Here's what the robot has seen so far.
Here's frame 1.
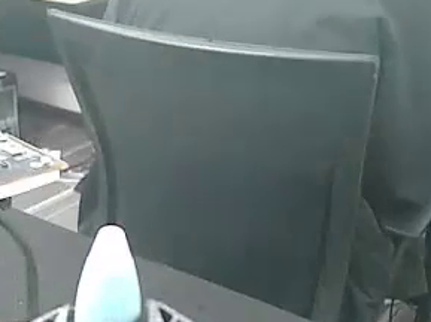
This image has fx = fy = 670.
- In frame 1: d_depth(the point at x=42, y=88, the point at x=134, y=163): 183.5 centimetres
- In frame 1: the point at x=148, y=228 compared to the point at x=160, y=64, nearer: the point at x=160, y=64
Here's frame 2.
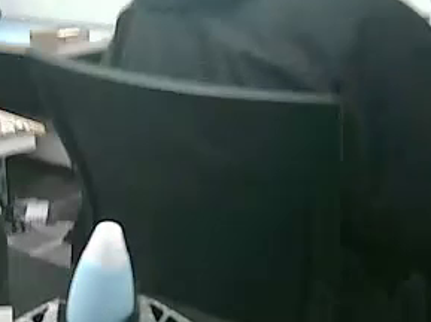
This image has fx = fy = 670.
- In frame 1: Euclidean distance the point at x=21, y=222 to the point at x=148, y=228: 27.3 centimetres
